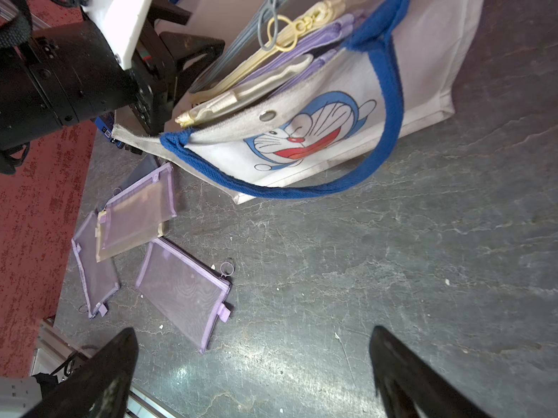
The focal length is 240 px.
[request] Give me the side offset to the blue handle, measured from the fingertips. Measure in m. Leave out the unit. Positive means right.
[reply] 0.068
[request] Along the gripper's forward direction, how far do the fingertips have left to the blue handle? Measure in m. Leave out the unit.
[reply] 0.099
[request] Estimate the vertical offset, in the end effector's frame, from the end-effector axis to the blue handle. Measure in m. Leave out the unit. Positive means up.
[reply] 0.107
